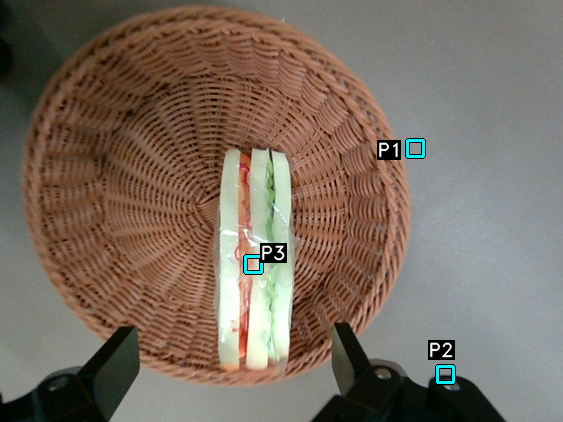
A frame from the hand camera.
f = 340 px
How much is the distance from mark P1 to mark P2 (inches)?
Approx. 9.3 in

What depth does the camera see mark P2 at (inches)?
Approx. 13.7 in

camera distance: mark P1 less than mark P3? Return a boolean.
False

